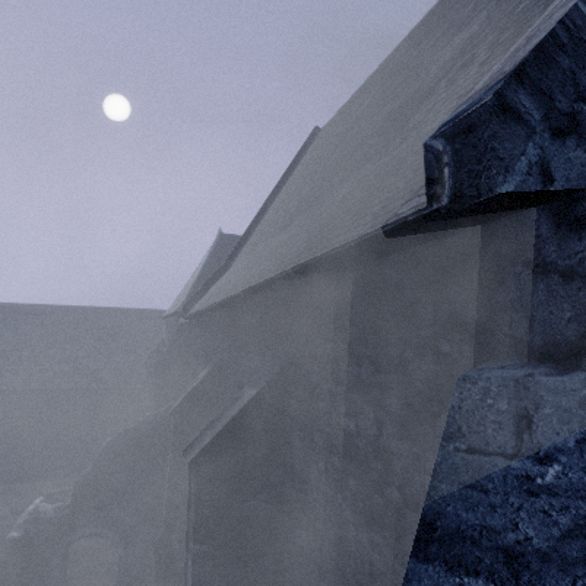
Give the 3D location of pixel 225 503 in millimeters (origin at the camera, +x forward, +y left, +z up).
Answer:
(5588, 781, -2493)

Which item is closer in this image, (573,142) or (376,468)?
(573,142)

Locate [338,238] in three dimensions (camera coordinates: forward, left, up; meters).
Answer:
(3.54, -0.35, 0.41)

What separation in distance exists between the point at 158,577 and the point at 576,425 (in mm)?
9758

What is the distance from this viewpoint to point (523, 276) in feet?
7.83

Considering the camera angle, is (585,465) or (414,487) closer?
(585,465)

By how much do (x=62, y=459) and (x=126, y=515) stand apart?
15251 millimetres

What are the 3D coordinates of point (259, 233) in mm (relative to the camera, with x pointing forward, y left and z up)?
(12925, 891, 1652)

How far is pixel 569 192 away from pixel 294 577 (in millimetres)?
5074

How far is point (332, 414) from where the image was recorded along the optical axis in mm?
4575

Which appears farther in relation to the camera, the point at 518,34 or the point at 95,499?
the point at 95,499

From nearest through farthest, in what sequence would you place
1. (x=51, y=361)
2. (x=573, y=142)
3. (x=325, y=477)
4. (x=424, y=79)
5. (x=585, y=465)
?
(x=585, y=465), (x=573, y=142), (x=325, y=477), (x=424, y=79), (x=51, y=361)

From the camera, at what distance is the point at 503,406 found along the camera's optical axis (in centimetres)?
199

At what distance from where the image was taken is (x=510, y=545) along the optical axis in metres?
1.55

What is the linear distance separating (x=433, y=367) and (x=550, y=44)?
6.32 ft

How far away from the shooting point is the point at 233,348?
30.1 feet

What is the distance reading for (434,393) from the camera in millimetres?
3048

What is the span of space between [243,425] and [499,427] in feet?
13.7

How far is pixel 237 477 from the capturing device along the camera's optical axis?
18.6 feet

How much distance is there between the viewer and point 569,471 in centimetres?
166

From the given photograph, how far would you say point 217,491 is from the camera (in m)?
5.57

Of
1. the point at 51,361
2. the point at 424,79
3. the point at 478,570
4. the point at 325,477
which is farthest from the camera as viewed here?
the point at 51,361

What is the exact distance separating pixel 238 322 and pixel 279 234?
1.84m
